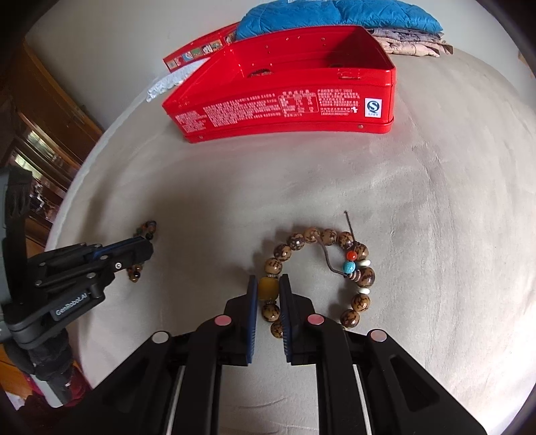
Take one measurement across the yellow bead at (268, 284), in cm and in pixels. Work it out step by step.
True size: about 1.4 cm
Edges: (268, 276), (268, 299)
Apparent size = 299 - 276 = 23 px
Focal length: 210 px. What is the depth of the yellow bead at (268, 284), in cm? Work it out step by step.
Depth = focal length * true size / apparent size = 210 * 1.4 / 23 = 12.8 cm
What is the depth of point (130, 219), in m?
0.216
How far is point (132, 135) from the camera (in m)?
0.353
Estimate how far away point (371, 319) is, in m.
0.105
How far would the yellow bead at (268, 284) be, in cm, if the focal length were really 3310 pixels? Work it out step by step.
Depth = focal length * true size / apparent size = 3310 * 1.4 / 23 = 201.5 cm
